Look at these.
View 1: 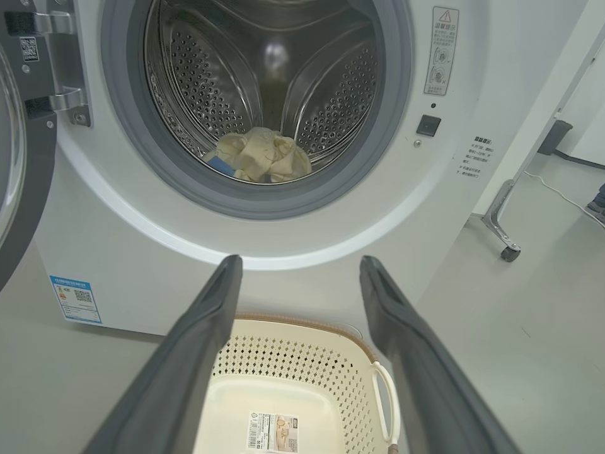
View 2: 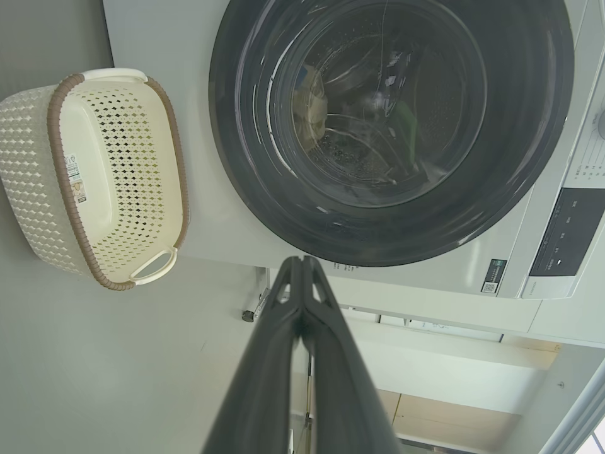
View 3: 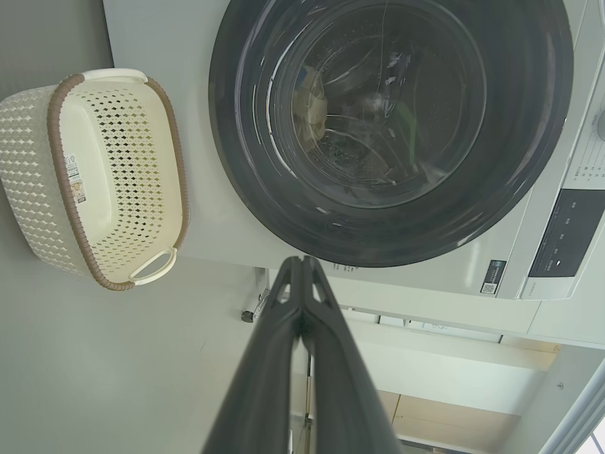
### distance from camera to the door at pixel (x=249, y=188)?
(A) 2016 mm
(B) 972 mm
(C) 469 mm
C

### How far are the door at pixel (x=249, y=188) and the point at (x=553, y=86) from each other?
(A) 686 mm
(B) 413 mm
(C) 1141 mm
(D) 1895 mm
B

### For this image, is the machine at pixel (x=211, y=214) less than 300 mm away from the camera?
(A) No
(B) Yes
A

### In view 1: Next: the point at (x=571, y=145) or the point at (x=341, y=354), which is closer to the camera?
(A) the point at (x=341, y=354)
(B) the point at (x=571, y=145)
A

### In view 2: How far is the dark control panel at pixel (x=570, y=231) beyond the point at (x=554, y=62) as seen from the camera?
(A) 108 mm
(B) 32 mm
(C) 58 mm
A

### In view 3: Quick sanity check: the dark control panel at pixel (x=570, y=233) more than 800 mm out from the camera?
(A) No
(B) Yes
A

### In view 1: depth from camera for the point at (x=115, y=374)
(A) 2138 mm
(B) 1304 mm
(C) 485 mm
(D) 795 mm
C

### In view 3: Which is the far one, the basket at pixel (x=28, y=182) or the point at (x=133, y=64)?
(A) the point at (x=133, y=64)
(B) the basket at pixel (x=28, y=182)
A

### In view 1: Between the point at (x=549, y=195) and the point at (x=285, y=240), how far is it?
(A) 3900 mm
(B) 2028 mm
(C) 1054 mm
B

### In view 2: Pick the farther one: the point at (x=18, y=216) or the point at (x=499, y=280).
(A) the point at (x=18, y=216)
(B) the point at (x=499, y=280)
B

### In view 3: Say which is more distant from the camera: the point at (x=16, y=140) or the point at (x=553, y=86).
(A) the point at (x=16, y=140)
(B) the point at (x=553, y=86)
B

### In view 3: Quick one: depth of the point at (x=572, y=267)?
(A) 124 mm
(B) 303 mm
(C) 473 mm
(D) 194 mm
C

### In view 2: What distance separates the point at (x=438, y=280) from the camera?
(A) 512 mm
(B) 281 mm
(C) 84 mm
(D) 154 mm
A

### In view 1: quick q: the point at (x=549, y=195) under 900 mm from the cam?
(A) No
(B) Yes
A

